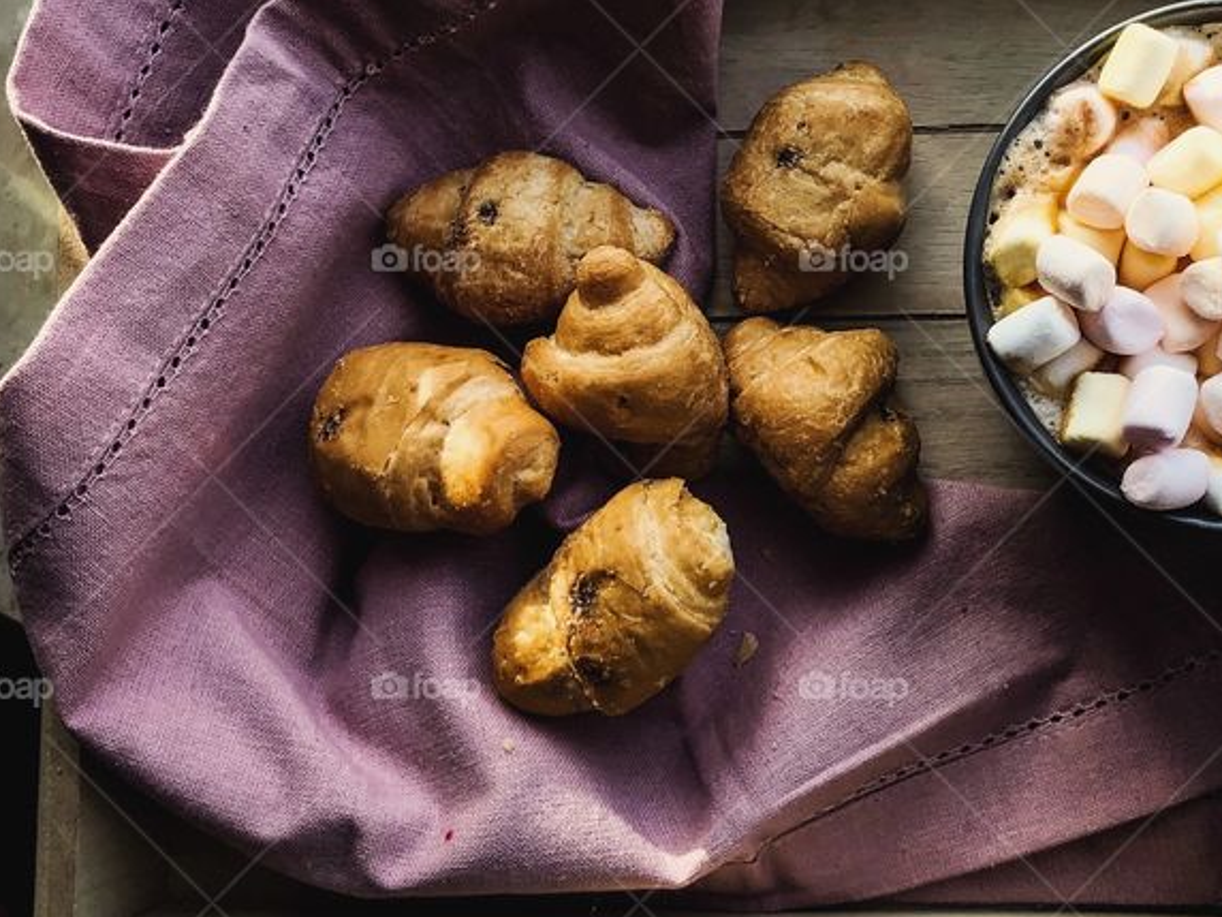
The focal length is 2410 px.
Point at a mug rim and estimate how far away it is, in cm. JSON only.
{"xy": [1201, 18], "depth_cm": 49.1}
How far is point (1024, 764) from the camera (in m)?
0.531
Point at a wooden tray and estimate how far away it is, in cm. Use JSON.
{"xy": [958, 43], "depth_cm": 55.1}
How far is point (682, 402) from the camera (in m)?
0.508
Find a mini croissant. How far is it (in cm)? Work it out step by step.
Position in the image: (515, 234)
Opposite edges: (392, 242), (669, 223)
Span in pixels = sqrt((669 - 392)^2 + (242 - 223)^2) = 278 px
Actual span: about 6.0 cm
Depth = focal length * actual span / span in pixels = 2410 * 6.0 / 278 = 52.0 cm
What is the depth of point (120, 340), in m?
0.496
